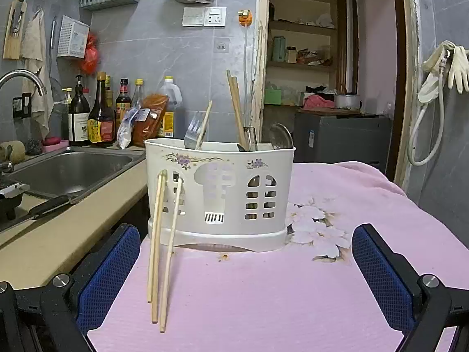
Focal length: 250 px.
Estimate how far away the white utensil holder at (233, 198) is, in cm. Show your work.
Real size ≈ 17.4 cm
Edge pixels: (148, 191), (287, 199)
Size in pixels = √((287 − 148)² + (199 − 191)²) = 139 px
Distance from the camera = focal length × real size ÷ size in pixels = 250 × 17.4 ÷ 139 = 31.3 cm
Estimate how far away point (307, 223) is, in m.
0.377
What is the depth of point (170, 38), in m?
0.907
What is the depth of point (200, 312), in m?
0.193
